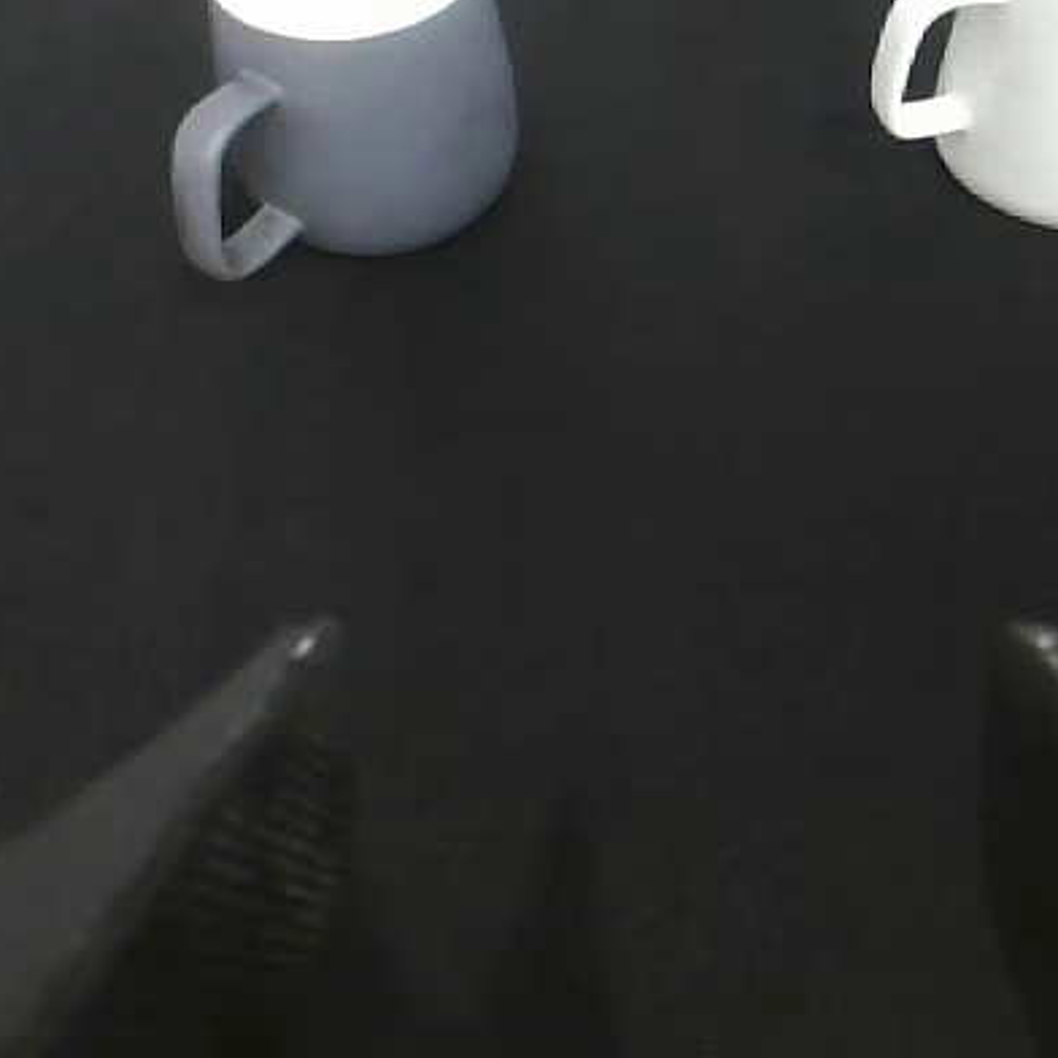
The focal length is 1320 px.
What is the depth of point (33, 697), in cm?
31.5
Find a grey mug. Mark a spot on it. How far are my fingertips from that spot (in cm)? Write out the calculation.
Where the fingertips would meet: pixel (657, 715), depth ~ 12.0 cm
Grey mug: pixel (354, 74), depth ~ 36.3 cm
Ahead = object depth - fingertip depth = 36.3 - 12.0 = 24.3 cm
Right of the fingertips ~ -7.8 cm
Down from the fingertips ~ -11.1 cm
Distance = sqrt(ahead**2 + right**2 + down**2) = sqrt(24.3**2 + (-7.8)**2 + (-11.1)**2) = 27.8 cm
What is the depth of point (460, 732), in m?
0.31
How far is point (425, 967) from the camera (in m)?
0.27
